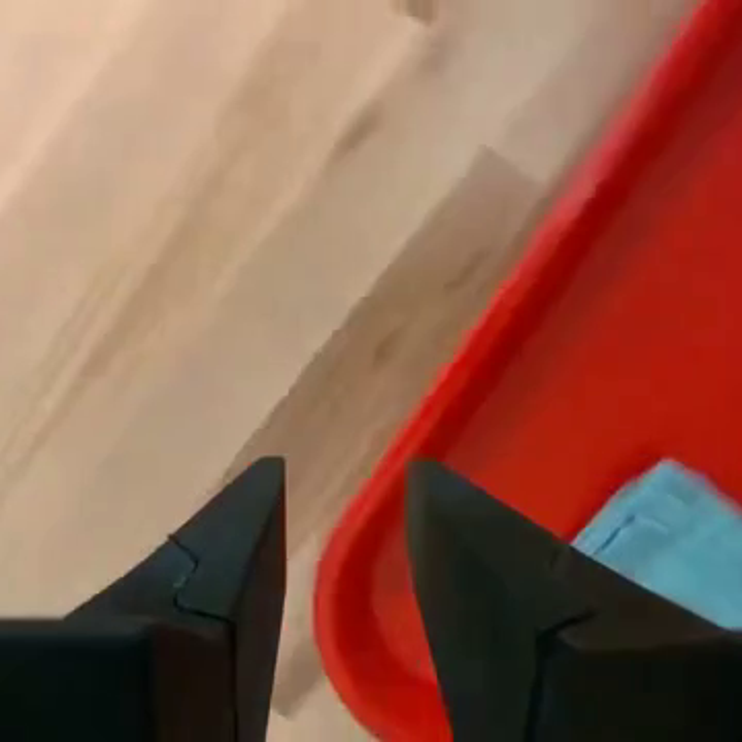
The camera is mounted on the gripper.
The distance from the fingertips to the teal napkin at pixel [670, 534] is 18.8 cm.
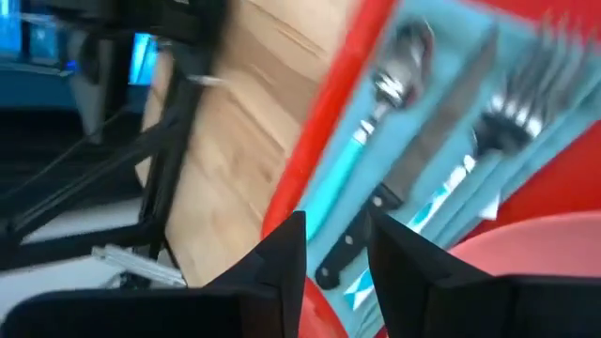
The distance from the fingertips to the fork at pixel [537, 92] is 11.5 cm.
